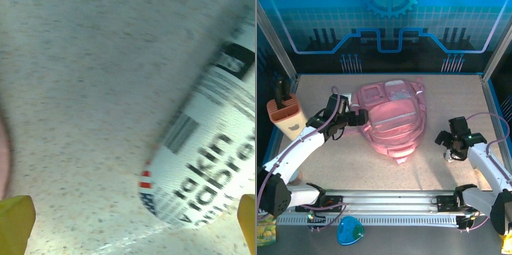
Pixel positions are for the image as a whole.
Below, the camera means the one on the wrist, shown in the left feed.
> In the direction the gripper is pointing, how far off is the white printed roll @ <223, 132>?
38 mm
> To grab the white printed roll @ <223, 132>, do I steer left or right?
right
